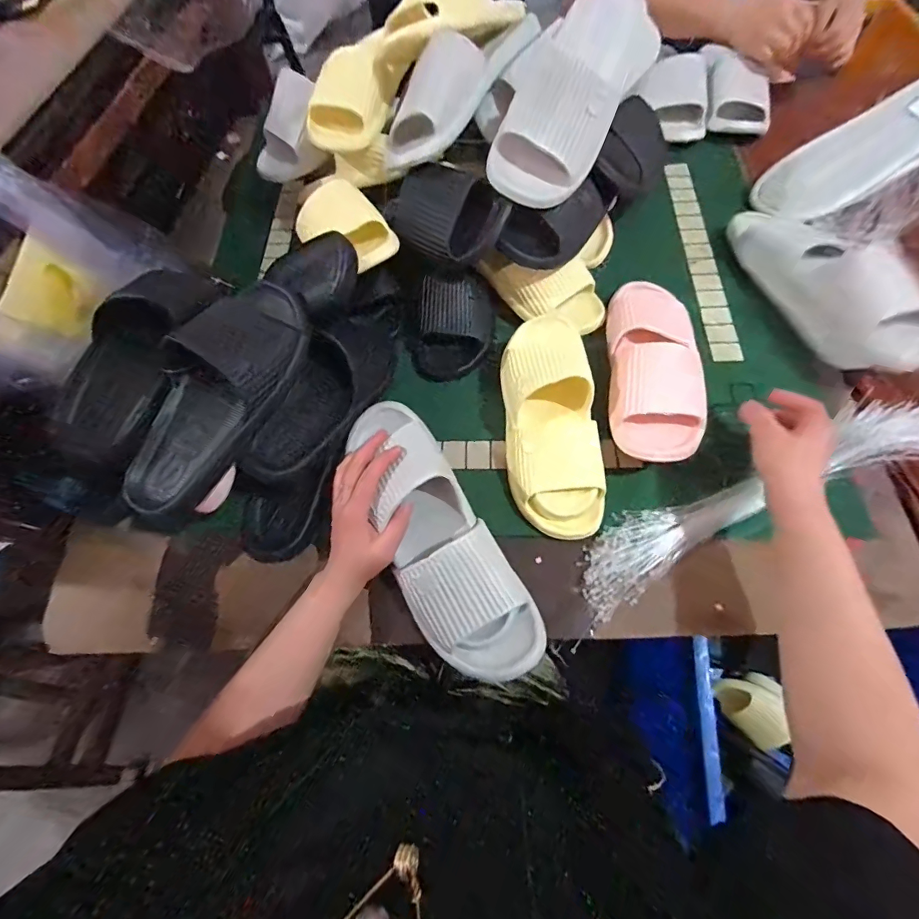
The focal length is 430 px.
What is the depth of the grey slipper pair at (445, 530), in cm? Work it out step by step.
Edges: (359, 415), (519, 678)
Physical size across the line of sight ≈ 32.3 cm
Size in pixels = √((519 − 359)² + (678 − 415)²) = 308 px
Depth = focal length × physical size / size in pixels = 430 × 32.3 / 308 = 45.1 cm
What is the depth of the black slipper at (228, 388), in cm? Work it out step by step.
Edges: (284, 290), (129, 509)
Physical size across the line of sight ≈ 27.9 cm
Size in pixels = √((284 − 129)² + (509 − 290)²) = 268 px
Depth = focal length × physical size / size in pixels = 430 × 27.9 / 268 = 44.8 cm
